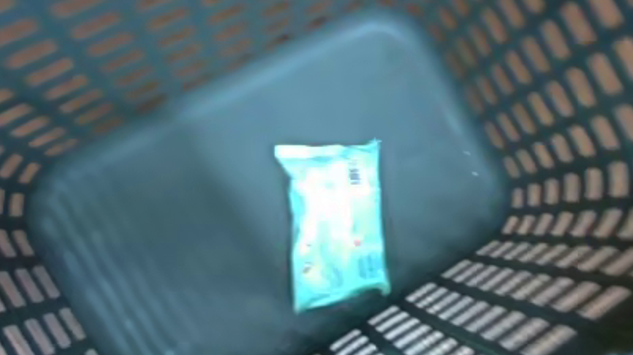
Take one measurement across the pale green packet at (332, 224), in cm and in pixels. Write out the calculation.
Physical span ≈ 13.0 cm
Opposite edges: (327, 145), (338, 299)
Apparent span = √((338 - 327)² + (299 - 145)²) = 154 px
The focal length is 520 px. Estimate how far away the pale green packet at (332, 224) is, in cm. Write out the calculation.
Depth = focal length × physical span / apparent span = 520 × 13.0 / 154 = 43.9 cm
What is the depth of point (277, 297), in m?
0.421
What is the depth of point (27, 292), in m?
0.339
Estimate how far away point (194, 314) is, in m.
0.407
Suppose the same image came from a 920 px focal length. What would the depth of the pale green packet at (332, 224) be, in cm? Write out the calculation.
Depth = focal length × physical span / apparent span = 920 × 13.0 / 154 = 77.7 cm
